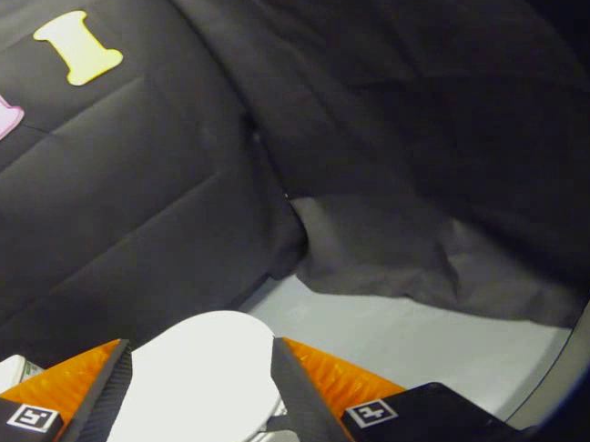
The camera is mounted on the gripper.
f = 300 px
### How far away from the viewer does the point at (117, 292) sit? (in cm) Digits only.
68.1

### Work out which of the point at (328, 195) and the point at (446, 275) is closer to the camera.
point at (446, 275)

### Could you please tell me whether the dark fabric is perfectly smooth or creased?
Creased, with visible folds

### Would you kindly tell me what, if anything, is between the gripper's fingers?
A smooth, rounded white object is between the gripper's fingers.

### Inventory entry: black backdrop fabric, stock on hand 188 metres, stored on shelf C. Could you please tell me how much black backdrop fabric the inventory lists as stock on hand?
The inventory lists 188 metres of black backdrop fabric on hand.

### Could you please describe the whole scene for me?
Dark fabric hangs around a pale grey surface, with a yellow letter-I shape and part of a pink shape on the fabric at the upper left. At the bottom, two gripper fingers with orange pads and black-and-white markers sit on either side of a rounded white object.

